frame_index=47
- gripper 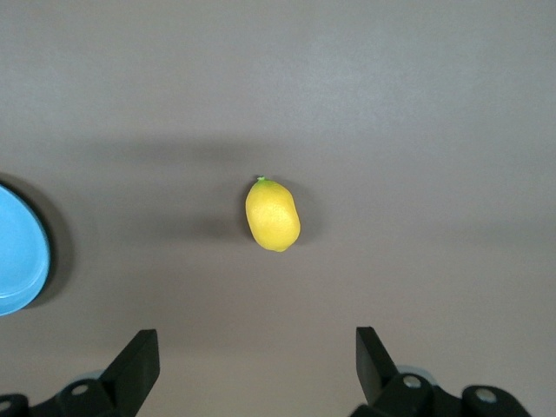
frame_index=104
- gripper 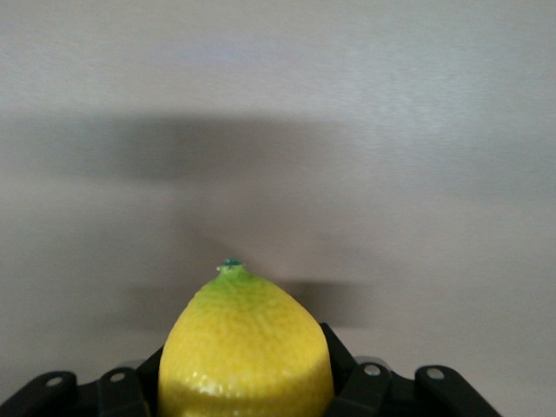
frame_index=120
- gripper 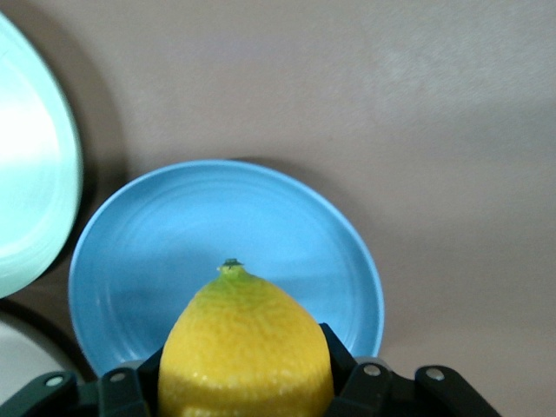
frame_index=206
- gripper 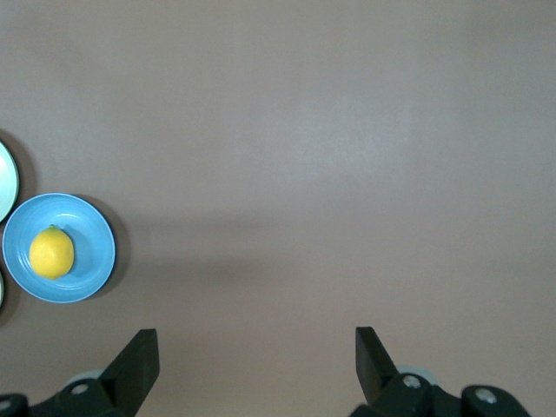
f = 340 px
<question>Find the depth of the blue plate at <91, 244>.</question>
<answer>60.5cm</answer>
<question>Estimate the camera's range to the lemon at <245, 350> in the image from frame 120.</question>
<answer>9.7cm</answer>
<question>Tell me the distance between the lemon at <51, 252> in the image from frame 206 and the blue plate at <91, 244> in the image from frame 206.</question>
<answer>6.5cm</answer>
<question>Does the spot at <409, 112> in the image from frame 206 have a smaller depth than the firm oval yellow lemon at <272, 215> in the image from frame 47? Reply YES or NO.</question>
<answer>NO</answer>
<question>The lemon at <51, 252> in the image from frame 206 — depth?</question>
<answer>55.4cm</answer>
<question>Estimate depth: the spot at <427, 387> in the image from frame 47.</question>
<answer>10.2cm</answer>
